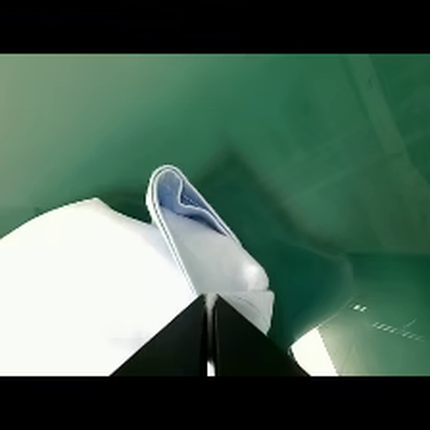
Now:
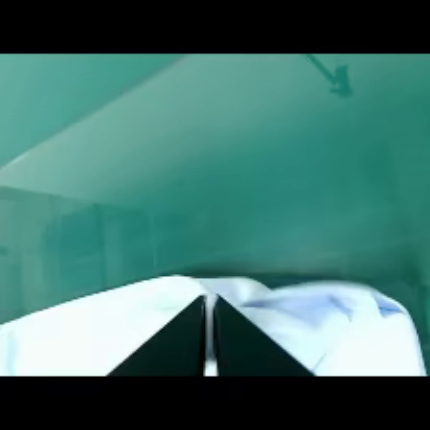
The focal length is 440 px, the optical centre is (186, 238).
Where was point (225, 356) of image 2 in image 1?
on the gripper
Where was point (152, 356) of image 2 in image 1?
on the gripper
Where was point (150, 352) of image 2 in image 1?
on the gripper
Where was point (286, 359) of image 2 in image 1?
on the gripper
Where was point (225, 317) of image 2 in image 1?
on the gripper
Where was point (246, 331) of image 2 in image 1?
on the gripper
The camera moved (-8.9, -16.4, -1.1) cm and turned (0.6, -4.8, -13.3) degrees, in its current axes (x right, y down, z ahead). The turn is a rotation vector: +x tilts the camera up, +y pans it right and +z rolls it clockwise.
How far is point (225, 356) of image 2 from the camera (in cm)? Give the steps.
Match in image 1: it moves with the camera, so can't triangulate
Depth ≈ 13.9 cm
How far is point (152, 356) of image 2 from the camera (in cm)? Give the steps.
Match in image 1: it moves with the camera, so can't triangulate
Depth ≈ 13.4 cm
